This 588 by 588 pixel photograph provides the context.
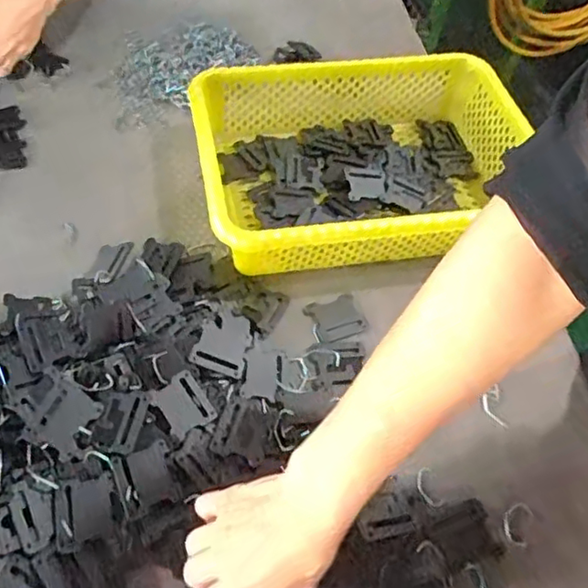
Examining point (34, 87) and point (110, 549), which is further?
point (34, 87)

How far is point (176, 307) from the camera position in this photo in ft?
1.854

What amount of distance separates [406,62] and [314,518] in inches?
21.88

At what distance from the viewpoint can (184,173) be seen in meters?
0.695

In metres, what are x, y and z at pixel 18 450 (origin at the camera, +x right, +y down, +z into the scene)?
(-0.222, 0.124, 0.483)

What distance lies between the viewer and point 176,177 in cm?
69.0

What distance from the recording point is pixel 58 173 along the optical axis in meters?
0.671

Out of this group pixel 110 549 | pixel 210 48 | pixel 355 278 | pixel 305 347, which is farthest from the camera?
pixel 210 48

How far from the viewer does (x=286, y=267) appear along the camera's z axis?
0.613 meters

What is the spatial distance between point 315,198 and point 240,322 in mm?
188

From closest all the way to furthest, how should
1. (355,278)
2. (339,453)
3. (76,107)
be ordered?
(339,453) → (355,278) → (76,107)

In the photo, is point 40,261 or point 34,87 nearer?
point 40,261

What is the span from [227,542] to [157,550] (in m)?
0.086

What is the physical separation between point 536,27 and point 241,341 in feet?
5.093

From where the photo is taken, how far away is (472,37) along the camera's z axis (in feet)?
5.805

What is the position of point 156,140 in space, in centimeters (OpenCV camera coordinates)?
(-17.1, -19.2, 72.4)

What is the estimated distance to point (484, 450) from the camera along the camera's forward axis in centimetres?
56.0

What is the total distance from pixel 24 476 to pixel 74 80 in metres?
0.533

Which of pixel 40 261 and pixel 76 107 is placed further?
pixel 76 107

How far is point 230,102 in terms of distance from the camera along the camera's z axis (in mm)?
698

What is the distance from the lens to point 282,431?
1.714ft

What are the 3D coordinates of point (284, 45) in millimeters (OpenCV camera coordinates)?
(-15, -367, 861)

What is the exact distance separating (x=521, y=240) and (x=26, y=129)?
60.1cm
